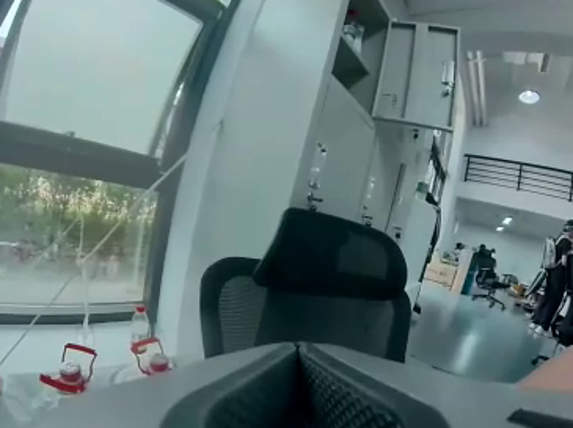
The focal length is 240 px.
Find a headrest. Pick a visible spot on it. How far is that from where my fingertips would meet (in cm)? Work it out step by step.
Where the fingertips would meet: at (313, 337), depth ≈ 11.0 cm
Headrest: at (319, 256), depth ≈ 48.7 cm
Ahead = object depth − fingertip depth = 48.7 − 11.0 = 37.7 cm
Right of the fingertips ≈ 3.7 cm
Down from the fingertips ≈ 0.6 cm
Straight-line distance = √(ahead² + right² + down²) = √(37.7² + 3.7² + 0.6²) = 37.9 cm
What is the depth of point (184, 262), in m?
0.854
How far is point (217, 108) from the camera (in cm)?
83.4
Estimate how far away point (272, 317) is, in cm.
46.4
